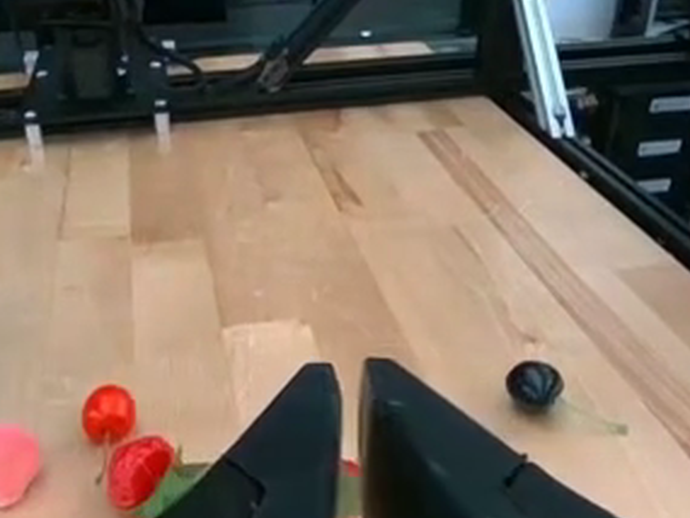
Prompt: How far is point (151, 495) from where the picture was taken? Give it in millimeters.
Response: ~298 mm

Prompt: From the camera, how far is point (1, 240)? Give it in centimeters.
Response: ~49.7 cm

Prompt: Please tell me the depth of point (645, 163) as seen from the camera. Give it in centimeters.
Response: ~80.3 cm

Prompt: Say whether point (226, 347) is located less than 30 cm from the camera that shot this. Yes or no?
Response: no

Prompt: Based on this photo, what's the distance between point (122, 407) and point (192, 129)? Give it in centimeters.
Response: ~36.8 cm

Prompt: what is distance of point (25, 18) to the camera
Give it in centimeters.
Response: ~60.4 cm

